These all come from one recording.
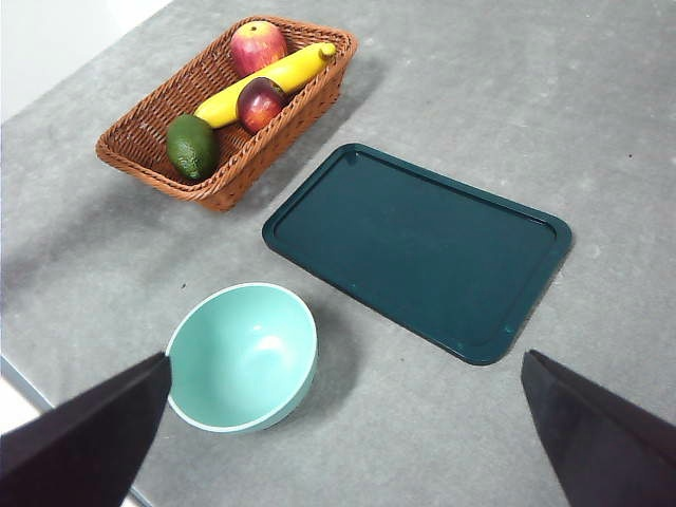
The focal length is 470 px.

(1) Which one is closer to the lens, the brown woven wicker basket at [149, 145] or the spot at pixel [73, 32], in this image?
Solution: the brown woven wicker basket at [149, 145]
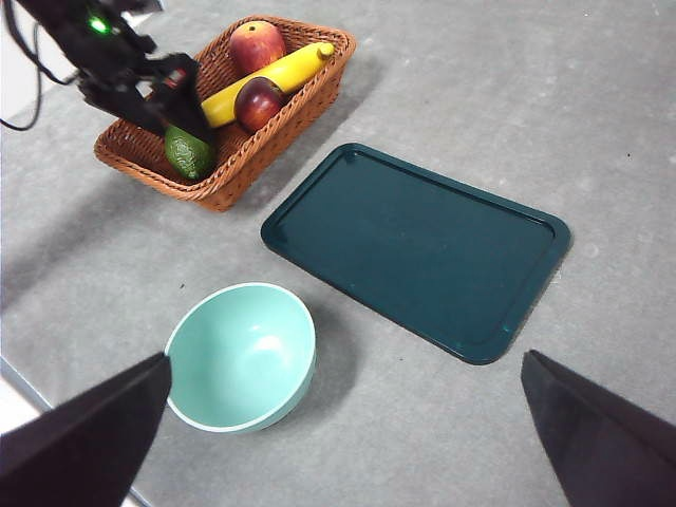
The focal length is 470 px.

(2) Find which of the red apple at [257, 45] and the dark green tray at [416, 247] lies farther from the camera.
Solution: the red apple
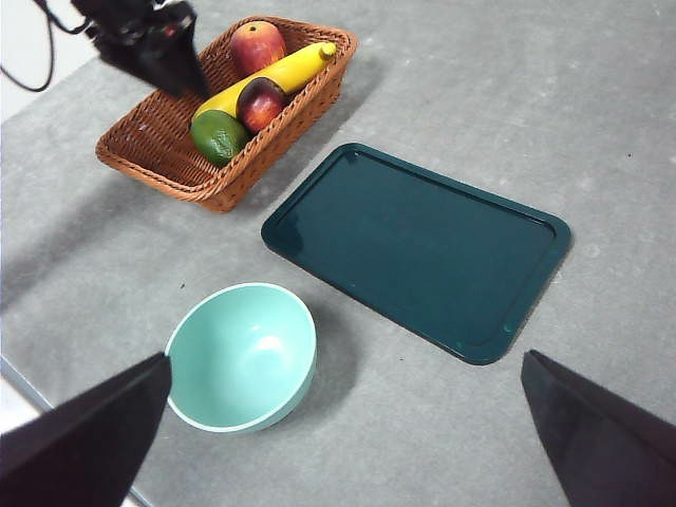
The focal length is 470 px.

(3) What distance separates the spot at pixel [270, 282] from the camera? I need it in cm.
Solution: approx. 46.0 cm
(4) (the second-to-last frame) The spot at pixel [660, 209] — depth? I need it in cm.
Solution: approx. 42.7 cm
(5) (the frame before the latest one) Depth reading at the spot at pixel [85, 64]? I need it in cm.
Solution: approx. 41.4 cm
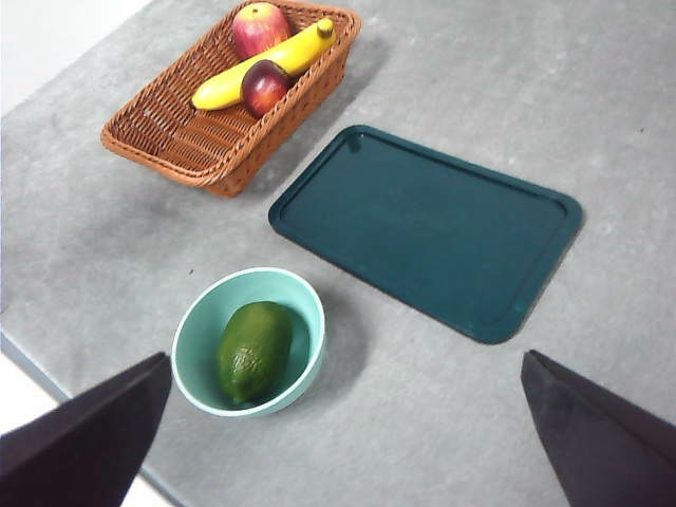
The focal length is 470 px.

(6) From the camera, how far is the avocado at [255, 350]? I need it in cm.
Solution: approx. 36.1 cm
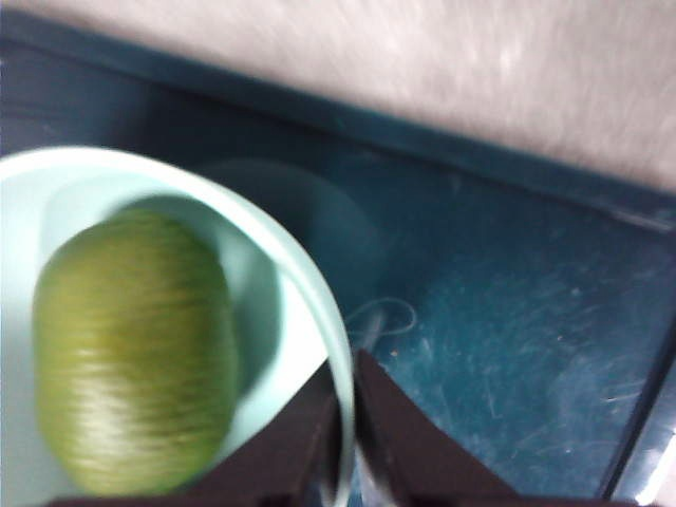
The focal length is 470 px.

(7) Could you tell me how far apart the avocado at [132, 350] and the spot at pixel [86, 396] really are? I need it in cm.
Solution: approx. 1.5 cm
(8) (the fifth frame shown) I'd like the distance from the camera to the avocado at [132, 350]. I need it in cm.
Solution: approx. 11.0 cm
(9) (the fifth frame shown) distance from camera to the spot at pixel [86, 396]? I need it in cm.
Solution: approx. 10.9 cm
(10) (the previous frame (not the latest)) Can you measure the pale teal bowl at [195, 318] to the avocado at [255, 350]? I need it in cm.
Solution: approx. 5.9 cm
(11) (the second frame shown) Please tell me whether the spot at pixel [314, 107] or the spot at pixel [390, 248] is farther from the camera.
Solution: the spot at pixel [314, 107]
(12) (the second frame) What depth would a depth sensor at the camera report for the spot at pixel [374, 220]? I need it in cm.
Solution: approx. 47.6 cm
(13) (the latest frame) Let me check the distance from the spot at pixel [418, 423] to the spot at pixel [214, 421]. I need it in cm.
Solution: approx. 6.1 cm
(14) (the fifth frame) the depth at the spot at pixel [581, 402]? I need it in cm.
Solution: approx. 15.4 cm
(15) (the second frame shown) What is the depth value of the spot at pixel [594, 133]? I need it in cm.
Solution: approx. 49.3 cm
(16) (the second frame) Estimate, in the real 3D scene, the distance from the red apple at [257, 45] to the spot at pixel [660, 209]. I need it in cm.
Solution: approx. 47.0 cm
